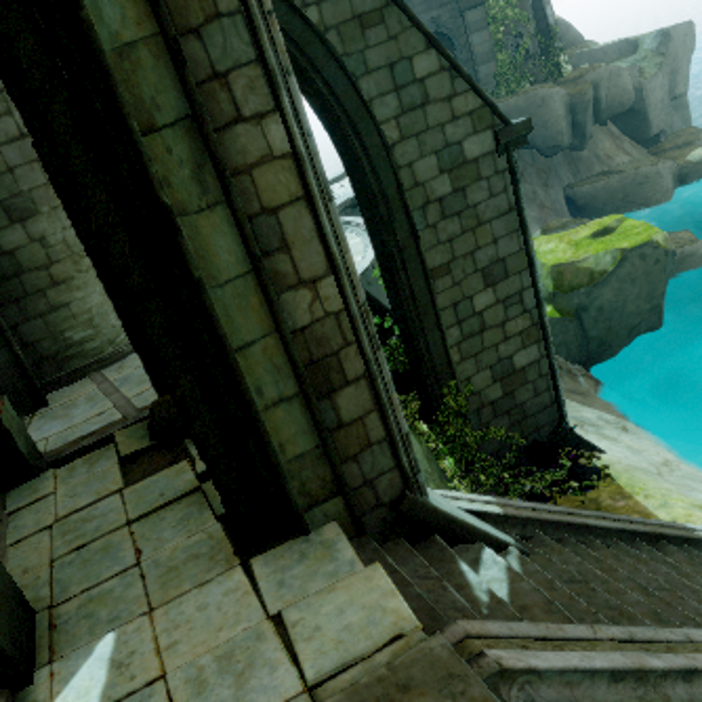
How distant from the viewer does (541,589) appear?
17.4ft

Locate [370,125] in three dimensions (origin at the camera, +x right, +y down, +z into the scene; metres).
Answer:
(0.23, -2.86, 9.19)

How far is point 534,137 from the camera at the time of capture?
28742 mm

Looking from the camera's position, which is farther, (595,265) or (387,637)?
(595,265)

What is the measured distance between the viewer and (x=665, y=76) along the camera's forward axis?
33.0 metres

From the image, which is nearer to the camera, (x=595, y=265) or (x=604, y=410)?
(x=604, y=410)

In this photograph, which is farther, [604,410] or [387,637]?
[604,410]

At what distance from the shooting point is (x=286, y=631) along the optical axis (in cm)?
430

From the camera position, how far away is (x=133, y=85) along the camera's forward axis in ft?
13.9

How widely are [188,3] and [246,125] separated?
0.75m

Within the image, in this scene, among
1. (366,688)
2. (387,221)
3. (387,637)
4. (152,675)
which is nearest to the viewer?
(366,688)

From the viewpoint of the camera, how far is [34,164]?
1176 centimetres

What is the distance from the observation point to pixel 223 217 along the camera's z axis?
4.61 meters

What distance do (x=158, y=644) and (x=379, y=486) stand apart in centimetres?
215

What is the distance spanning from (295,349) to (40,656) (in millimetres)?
3076

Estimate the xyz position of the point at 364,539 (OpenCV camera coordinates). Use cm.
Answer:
(10, 160, 550)

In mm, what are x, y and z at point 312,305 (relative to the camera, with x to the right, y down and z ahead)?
(-301, -307, 5058)

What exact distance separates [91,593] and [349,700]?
2946mm

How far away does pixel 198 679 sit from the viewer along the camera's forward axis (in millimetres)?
4122

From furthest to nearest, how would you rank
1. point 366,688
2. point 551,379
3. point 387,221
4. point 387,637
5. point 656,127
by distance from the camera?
point 656,127 → point 551,379 → point 387,221 → point 387,637 → point 366,688

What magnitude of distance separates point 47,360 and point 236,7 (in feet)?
31.0

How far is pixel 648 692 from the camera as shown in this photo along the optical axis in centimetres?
421

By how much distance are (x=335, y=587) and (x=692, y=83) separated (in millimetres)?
87985
